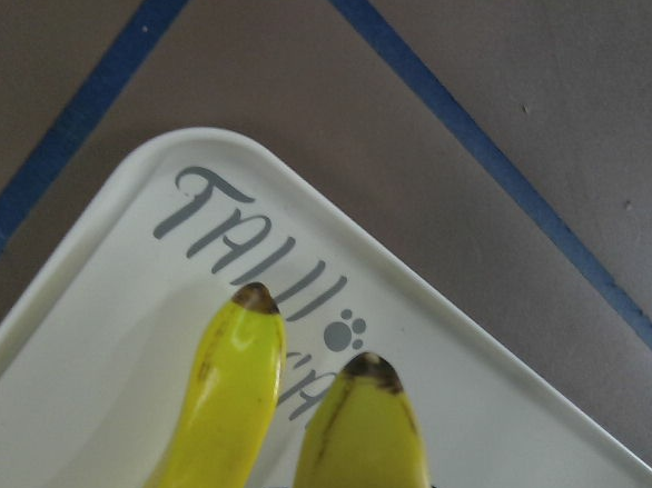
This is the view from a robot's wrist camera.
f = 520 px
- distance from camera to the banana at (359, 437)?
- approximately 14 centimetres
- Which is closer to where the photo was taken from, the spot at pixel (415, 284) or the spot at pixel (200, 350)?
- the spot at pixel (200, 350)
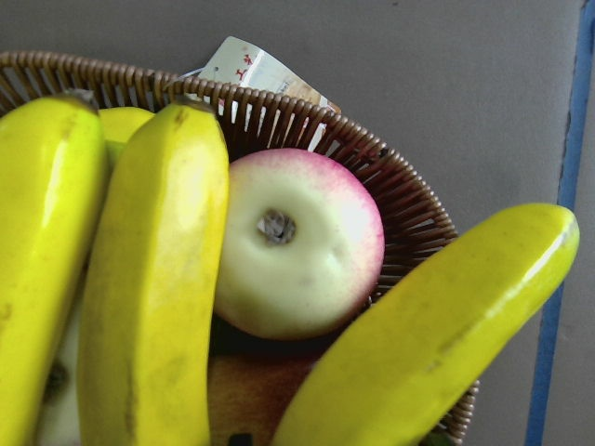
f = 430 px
- distance from camera to the pink-and-white apple at (297, 242)?
- approximately 15 centimetres
- Which is closer to where the photo was taken from, the spot at pixel (509, 65) or the spot at pixel (366, 293)?
- the spot at pixel (366, 293)
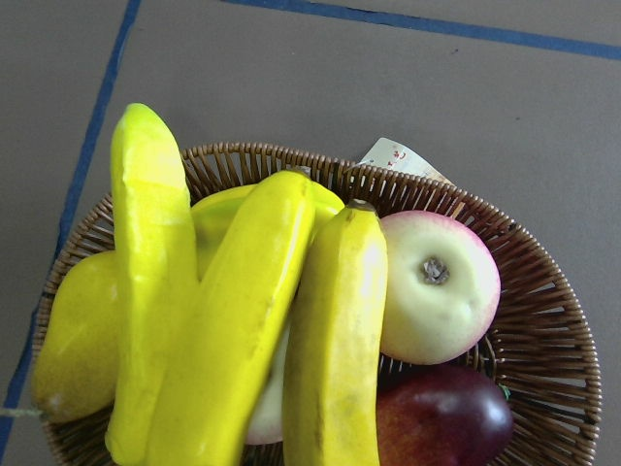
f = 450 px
- distance from camera to the dark red fruit at (442, 417)?
- approximately 22 centimetres
- Which is closer to where the photo was taken from, the spot at pixel (199, 175) or the spot at pixel (78, 376)?
- the spot at pixel (78, 376)
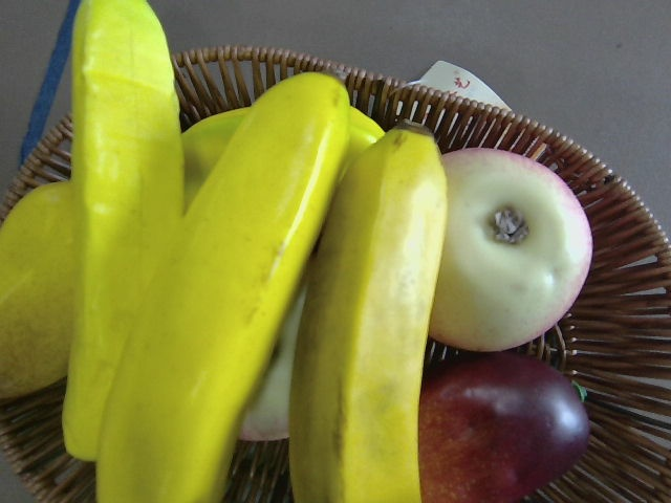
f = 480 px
- distance from camera to the spot at pixel (173, 417)?
- approximately 13 centimetres
- Which is closer to where the photo was taken from, the spot at pixel (85, 320) or the dark red fruit at (502, 419)?
- the spot at pixel (85, 320)
